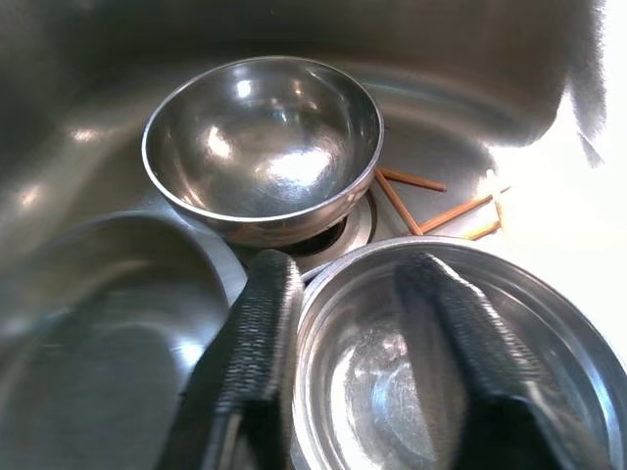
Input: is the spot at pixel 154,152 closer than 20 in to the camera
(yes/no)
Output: Yes.
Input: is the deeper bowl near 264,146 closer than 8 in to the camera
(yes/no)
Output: No.
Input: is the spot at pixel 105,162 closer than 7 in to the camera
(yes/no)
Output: No.
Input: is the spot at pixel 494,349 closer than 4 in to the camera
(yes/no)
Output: Yes.
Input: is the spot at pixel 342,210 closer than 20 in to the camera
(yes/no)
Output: Yes.
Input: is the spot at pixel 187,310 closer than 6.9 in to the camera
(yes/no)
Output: No.
